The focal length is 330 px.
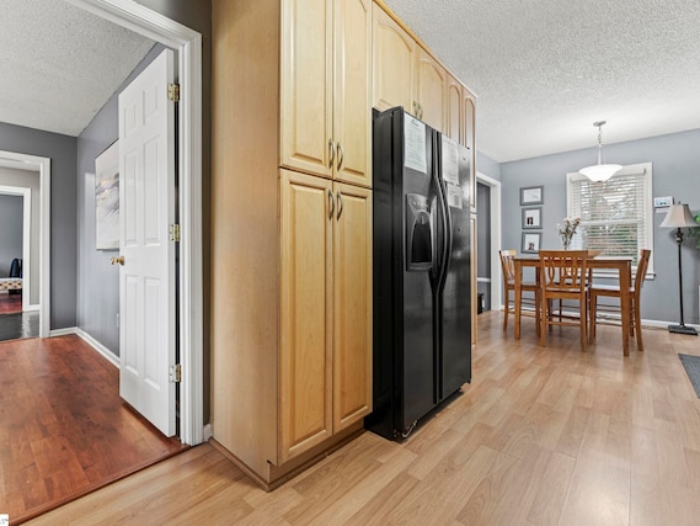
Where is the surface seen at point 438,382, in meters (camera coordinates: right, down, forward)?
(0.54, 0.72, 1.97)

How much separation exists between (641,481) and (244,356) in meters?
1.80

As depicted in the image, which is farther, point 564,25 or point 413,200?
point 564,25

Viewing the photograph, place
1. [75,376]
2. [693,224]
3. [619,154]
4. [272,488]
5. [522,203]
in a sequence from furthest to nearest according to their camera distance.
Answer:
[522,203]
[619,154]
[693,224]
[75,376]
[272,488]

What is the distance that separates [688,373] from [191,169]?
384 cm

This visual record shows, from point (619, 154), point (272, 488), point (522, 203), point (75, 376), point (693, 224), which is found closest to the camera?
point (272, 488)

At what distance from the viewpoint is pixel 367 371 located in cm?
175

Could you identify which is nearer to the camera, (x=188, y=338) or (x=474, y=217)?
(x=188, y=338)

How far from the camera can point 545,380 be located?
248 centimetres

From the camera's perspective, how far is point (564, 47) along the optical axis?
8.21 ft

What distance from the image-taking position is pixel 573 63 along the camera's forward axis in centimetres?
270

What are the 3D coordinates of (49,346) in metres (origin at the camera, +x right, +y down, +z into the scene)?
(-3.20, 0.90, 3.72)

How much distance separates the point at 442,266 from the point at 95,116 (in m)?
4.13

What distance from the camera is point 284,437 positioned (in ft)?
4.50

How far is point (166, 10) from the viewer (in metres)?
1.64

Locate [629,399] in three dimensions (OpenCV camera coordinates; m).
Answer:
(1.86, 0.91, 2.11)

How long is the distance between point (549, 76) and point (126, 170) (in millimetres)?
3501

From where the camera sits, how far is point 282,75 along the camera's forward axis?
1.35 metres

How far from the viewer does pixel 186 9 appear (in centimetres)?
171

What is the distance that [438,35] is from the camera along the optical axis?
243 centimetres

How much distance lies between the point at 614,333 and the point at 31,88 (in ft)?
21.5

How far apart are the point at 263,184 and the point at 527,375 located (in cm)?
246

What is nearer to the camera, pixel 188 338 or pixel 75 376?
pixel 188 338
